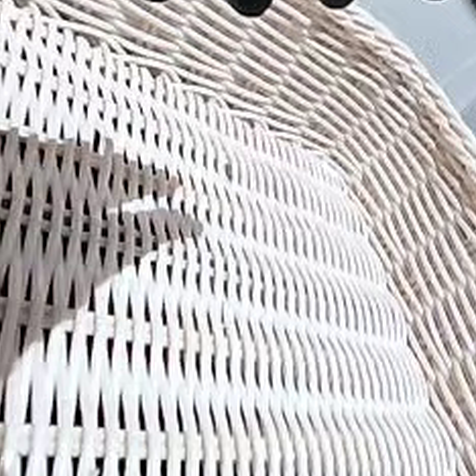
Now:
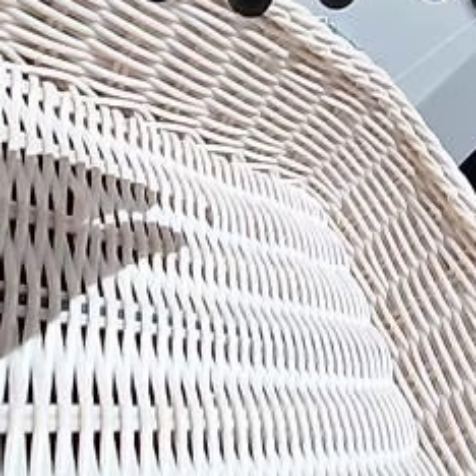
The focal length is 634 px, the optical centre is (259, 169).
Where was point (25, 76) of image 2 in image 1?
[60, 30]
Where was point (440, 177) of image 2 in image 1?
[461, 150]
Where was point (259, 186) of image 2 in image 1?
[280, 152]
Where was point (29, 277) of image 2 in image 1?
[55, 200]
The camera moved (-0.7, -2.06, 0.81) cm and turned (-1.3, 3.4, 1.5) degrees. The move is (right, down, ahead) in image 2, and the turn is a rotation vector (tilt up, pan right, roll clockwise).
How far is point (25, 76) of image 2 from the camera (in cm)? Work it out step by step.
Match in image 1: (60, 30)
Lens distortion: small
Without the rotation = (60, 30) rotated by (1.3, -3.4, -1.5) degrees = (13, 18)
Shift in y = 18 - 76 = -58 px
Pixels from centre = 18 - 169 = -151 px
Depth = (focal length * move down - pixels from centre * move ahead) / shift = (634 * (-2.06) - (-151) * 0.81) / (-58) = (-1306.04 - (-122.31)) / (-58) = -1183.73 / (-58) = 20.4 cm
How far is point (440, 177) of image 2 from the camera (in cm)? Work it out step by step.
Match in image 1: (461, 150)
Lens distortion: small
Without the rotation = (461, 150) rotated by (1.3, -3.4, -1.5) degrees = (420, 131)
Shift in y = 131 - 177 = -46 px
Pixels from centre = 131 - 169 = -38 px
Depth = (focal length * move down - pixels from centre * move ahead) / shift = (634 * (-2.06) - (-38) * 0.81) / (-46) = (-1306.04 - (-30.78)) / (-46) = -1275.26 / (-46) = 27.7 cm
